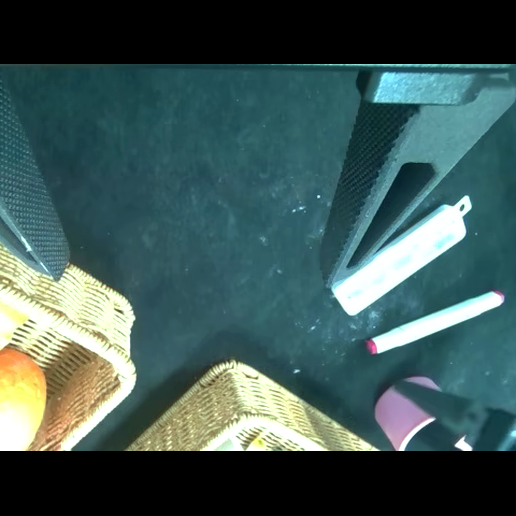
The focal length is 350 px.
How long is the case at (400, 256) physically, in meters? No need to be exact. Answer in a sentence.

My estimate is 0.15 meters.

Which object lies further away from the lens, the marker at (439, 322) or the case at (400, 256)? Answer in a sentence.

The marker is the more distant one.

